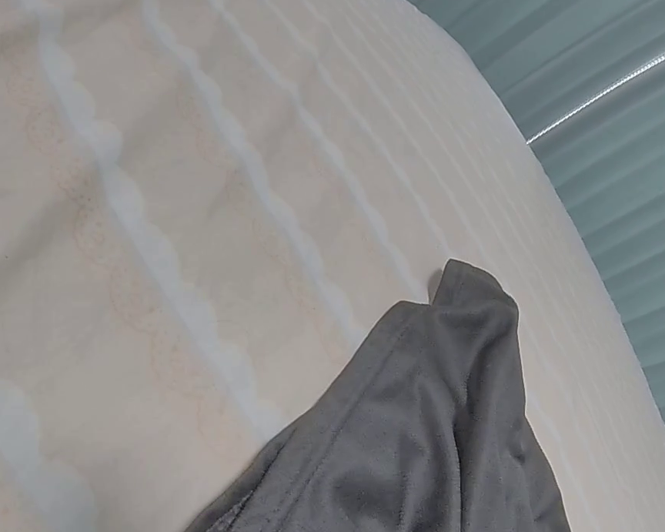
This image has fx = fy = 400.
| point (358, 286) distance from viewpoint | 224 mm |
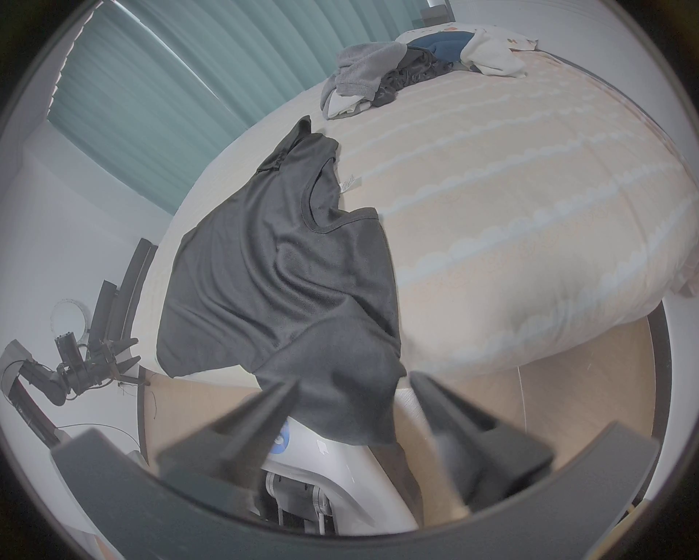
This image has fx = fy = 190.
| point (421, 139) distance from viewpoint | 209 mm |
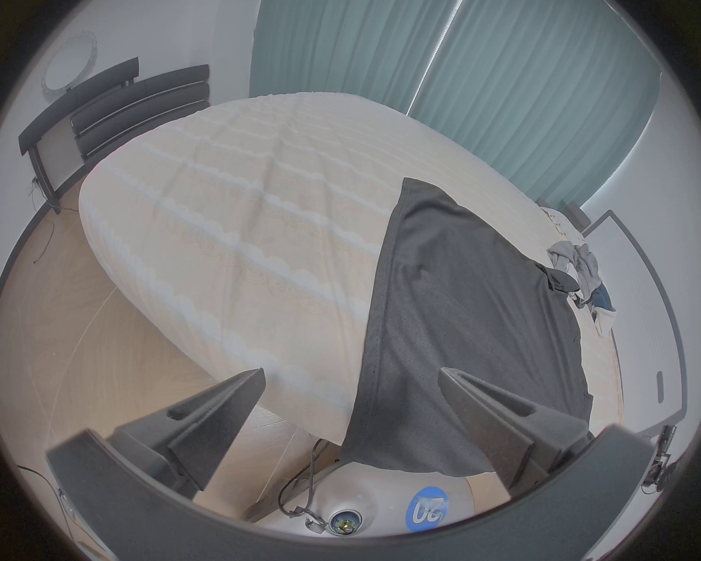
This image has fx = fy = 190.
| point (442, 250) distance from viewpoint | 235 mm |
